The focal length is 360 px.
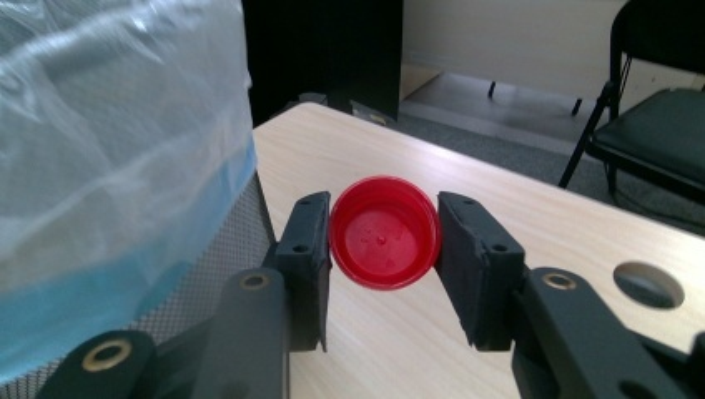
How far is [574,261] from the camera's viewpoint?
0.341 meters

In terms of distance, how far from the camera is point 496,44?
1489 millimetres

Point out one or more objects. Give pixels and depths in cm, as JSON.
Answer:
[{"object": "red bottle cap", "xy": [383, 231], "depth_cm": 10.1}]

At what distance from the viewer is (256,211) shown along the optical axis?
244mm

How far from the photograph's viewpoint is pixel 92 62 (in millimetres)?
102

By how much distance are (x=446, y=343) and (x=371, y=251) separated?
23.6 centimetres

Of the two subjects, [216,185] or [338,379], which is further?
[338,379]

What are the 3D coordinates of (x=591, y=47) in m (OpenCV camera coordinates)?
(0.860, -0.548, 1.282)

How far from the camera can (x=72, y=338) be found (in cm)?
11.7

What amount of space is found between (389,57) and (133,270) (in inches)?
57.21

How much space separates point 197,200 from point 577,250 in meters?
0.354

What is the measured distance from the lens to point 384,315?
0.324 meters

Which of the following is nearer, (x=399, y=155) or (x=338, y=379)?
(x=338, y=379)

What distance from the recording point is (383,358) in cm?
29.5

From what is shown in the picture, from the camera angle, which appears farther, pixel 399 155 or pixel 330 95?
pixel 330 95

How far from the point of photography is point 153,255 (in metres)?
0.128

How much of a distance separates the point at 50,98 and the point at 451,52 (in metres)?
1.758

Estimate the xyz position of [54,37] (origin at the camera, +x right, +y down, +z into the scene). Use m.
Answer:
(-0.080, -0.044, 0.097)
